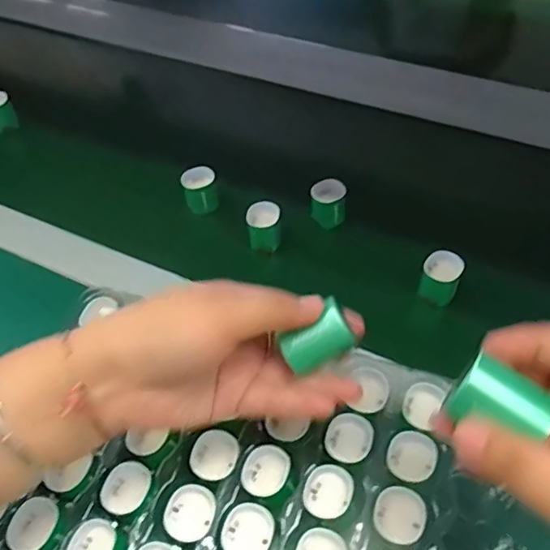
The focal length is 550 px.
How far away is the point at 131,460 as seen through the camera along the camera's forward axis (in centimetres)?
34.2

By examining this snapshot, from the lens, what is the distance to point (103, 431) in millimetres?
272

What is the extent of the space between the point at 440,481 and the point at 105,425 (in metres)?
0.194

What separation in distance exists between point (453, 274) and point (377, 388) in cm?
12.6

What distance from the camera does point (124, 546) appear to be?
315mm

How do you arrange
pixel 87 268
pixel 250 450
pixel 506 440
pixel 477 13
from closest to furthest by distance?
pixel 506 440 < pixel 250 450 < pixel 87 268 < pixel 477 13

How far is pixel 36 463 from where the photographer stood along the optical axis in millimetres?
264

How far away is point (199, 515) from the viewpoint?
328 millimetres

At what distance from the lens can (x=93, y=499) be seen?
1.085 feet

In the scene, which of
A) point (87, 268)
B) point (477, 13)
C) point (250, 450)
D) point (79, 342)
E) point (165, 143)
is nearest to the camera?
point (79, 342)

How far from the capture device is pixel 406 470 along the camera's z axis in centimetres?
33.6

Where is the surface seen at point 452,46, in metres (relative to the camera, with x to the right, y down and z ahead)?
(0.317, -0.408, 0.986)

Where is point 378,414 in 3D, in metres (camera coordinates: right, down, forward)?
(0.066, 0.089, 0.351)

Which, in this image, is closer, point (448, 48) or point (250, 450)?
point (250, 450)

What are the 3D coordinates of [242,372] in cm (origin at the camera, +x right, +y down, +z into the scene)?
(-1.8, 5.4, 30.4)

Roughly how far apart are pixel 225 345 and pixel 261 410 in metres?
0.044

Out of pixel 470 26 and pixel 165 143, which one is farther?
pixel 165 143

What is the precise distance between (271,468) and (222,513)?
4.2 centimetres

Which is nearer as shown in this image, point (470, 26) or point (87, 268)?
point (87, 268)

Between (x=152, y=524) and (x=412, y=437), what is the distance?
0.164m

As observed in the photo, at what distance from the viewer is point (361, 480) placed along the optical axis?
326 mm

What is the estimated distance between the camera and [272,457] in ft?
1.146

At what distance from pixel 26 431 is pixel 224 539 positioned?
135 mm
